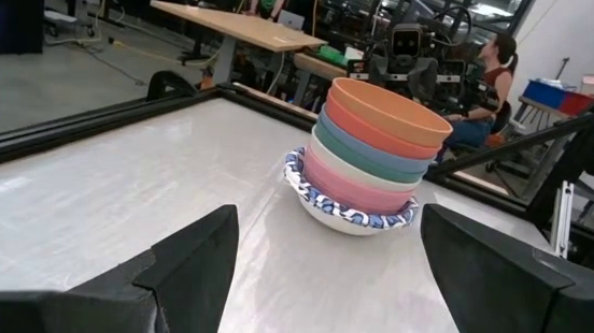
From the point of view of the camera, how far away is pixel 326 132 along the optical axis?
0.40 meters

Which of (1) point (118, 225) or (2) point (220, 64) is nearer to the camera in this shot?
(1) point (118, 225)

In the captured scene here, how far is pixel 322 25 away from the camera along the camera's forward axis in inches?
154.59

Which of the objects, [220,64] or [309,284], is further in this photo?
[220,64]

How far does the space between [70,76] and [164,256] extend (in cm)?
369.3

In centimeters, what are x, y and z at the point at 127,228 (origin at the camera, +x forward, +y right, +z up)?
(33.7, -16.4, -6.0)

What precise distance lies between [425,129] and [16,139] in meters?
0.45

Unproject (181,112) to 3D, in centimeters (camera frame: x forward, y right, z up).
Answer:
(66.1, -22.0, 10.4)

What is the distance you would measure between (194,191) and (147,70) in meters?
4.11

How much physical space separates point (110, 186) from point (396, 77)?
435 millimetres

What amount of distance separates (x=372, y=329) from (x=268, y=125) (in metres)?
0.52

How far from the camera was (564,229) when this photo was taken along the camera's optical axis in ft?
2.22

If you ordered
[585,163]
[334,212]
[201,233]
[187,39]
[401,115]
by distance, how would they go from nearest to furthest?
[201,233] < [334,212] < [401,115] < [585,163] < [187,39]

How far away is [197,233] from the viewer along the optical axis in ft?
0.28

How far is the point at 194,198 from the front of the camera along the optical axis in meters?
0.42

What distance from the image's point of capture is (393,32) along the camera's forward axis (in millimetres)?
552

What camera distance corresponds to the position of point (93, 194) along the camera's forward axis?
365mm

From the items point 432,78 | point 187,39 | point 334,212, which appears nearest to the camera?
point 334,212

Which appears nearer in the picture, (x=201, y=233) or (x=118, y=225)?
(x=201, y=233)

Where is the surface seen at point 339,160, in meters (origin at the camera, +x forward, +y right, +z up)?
(0.395, 0.048, 0.007)

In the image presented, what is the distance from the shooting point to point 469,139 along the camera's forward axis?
2.66m

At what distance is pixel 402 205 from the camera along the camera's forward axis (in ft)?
1.48

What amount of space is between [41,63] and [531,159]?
5972 millimetres
